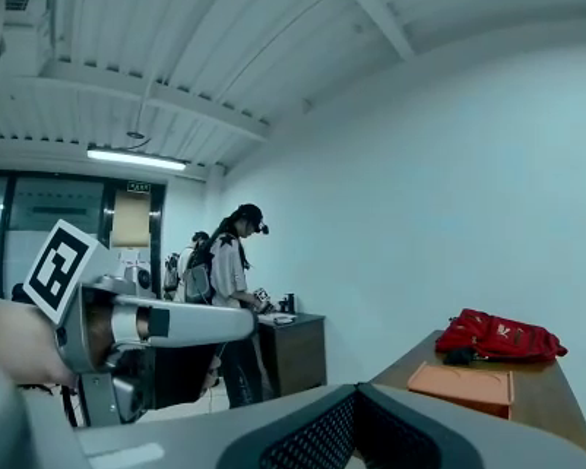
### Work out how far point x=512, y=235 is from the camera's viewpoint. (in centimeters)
75.5cm.

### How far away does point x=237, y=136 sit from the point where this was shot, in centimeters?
291.4cm.

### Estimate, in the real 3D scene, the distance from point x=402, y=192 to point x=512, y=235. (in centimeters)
70.1cm.

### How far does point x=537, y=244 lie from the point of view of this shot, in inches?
25.6in.

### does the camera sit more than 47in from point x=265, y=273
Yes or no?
Yes.

